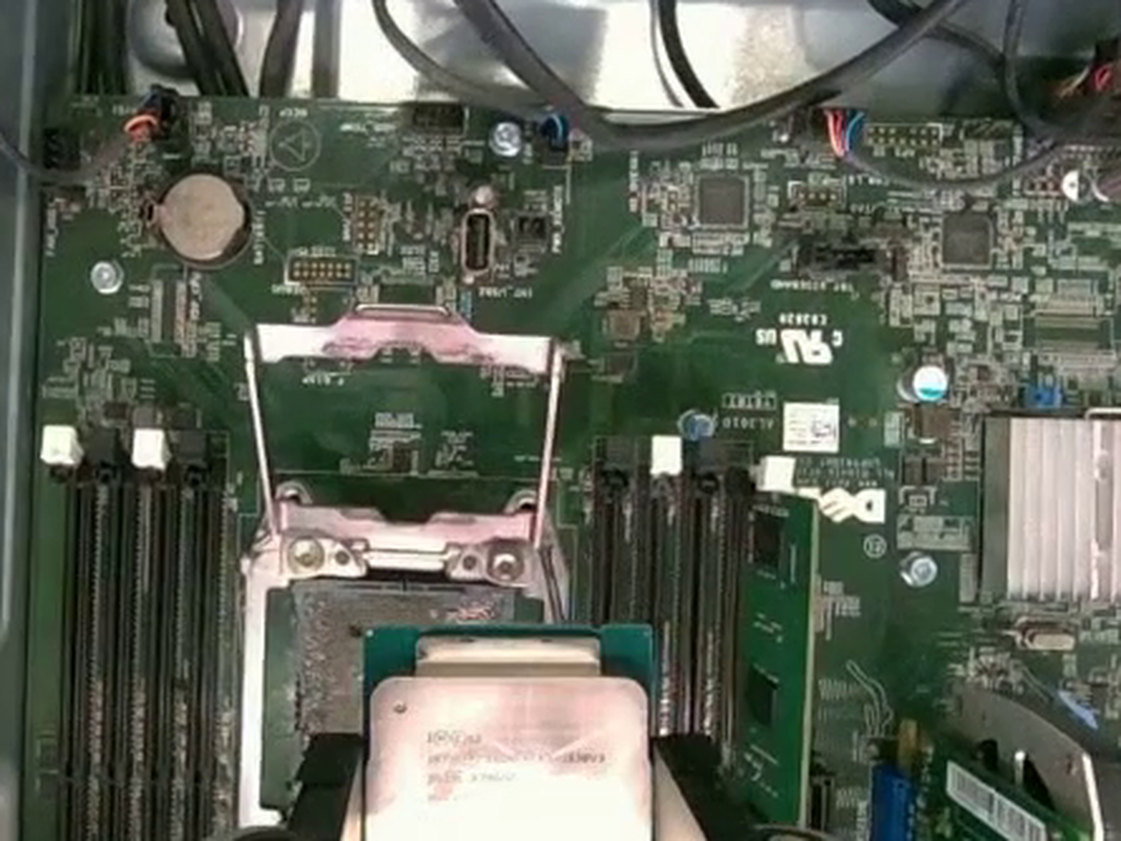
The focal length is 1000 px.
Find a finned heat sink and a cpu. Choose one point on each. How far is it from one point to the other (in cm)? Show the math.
Finned heat sink: at (1089, 509), depth ≈ 22.1 cm
Cpu: at (507, 801), depth ≈ 15.0 cm
Offset in the image plane ≈ 13.9 cm
Depth offset = 22.1 - 15.0 = 7.1 cm
Straight-line distance = sqrt(offset in the image plane^2 + depth offset^2) = sqrt(13.9^2 + 7.1^2) = 15.6 cm
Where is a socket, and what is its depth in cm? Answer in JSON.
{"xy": [313, 660], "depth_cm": 23.2}
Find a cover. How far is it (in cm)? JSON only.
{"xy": [404, 343], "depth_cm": 23.6}
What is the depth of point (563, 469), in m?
0.24
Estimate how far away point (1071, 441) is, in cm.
22.3
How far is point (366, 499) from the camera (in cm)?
23.6
